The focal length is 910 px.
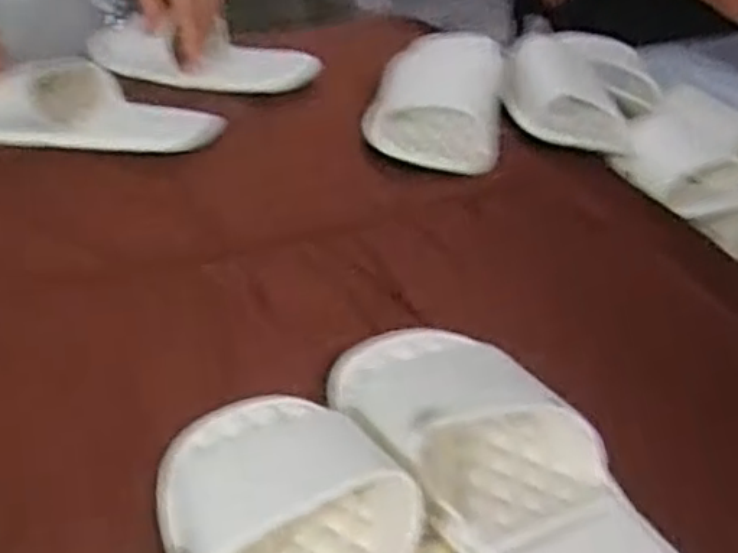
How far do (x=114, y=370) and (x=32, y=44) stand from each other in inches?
18.88

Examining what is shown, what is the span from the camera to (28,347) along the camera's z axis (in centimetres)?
52.7

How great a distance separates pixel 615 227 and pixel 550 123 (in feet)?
0.476

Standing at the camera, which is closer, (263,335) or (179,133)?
(263,335)

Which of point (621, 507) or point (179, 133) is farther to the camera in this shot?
point (179, 133)

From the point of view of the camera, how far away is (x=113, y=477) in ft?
1.521

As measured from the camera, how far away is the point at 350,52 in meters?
0.894

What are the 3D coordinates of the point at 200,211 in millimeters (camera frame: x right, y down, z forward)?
(-121, -46, 657)

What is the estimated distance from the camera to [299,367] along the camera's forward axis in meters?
0.537

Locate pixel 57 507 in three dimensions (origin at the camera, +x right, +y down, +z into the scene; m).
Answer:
(-0.155, 0.115, 0.449)

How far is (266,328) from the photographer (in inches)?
21.85

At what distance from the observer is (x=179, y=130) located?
75.3cm

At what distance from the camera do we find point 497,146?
0.757 m

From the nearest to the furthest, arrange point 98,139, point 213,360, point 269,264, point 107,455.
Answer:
point 107,455 → point 213,360 → point 269,264 → point 98,139

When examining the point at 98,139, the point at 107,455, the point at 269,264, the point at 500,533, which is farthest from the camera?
the point at 98,139

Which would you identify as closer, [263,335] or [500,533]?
[500,533]

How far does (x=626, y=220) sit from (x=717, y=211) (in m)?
0.174

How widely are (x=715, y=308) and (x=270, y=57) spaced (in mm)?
462

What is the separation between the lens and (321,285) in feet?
1.936

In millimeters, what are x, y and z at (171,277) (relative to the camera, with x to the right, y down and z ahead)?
(-126, 1, 580)

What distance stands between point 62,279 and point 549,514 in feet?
1.111

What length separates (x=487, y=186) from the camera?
702mm

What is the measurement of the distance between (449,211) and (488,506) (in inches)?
11.47
